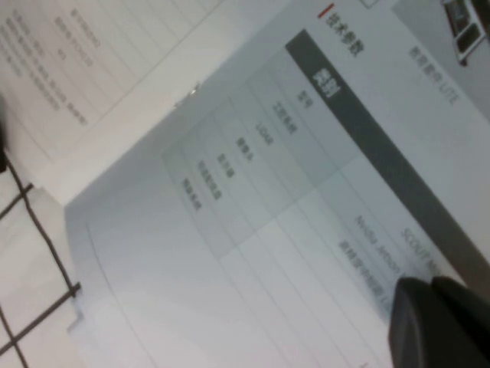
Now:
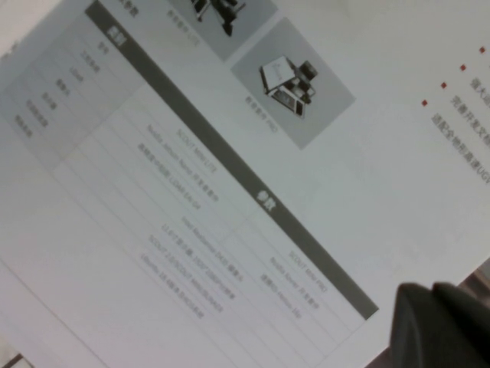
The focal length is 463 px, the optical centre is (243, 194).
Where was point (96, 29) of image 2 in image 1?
[299, 72]
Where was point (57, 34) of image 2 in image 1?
[246, 77]
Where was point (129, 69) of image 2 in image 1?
[339, 131]
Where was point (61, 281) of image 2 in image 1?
out of view
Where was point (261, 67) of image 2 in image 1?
out of view
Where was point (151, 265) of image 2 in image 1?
out of view
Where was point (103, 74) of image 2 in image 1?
[301, 137]
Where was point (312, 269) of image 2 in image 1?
out of view
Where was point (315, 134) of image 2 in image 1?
out of view
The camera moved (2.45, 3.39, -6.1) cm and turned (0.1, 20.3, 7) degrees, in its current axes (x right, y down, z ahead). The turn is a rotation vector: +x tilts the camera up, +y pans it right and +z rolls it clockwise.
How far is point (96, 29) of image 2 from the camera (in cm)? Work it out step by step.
Match in image 1: (299, 72)
Lens distortion: small
With the camera's turn undone = (299, 72) rotated by (-0.1, -20.3, -7) degrees = (117, 74)
Shift in y = 74 - 29 = 45 px
Pixels from centre = 74 - 194 = -120 px
Depth = (focal length · move down - pixels from centre · move ahead) / shift = (463 · 3.39 - (-120) · (-6.1)) / 45 = (1569.57 - 732) / 45 = 837.57 / 45 = 18.6 cm
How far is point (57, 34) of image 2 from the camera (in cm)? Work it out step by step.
Match in image 1: (246, 77)
Lens distortion: small
With the camera's turn undone = (246, 77) rotated by (-0.1, -20.3, -7) degrees = (60, 81)
Shift in y = 81 - 34 = 47 px
Pixels from centre = 81 - 194 = -113 px
Depth = (focal length · move down - pixels from centre · move ahead) / shift = (463 · 3.39 - (-113) · (-6.1)) / 47 = (1569.57 - 689.3) / 47 = 880.27 / 47 = 18.7 cm
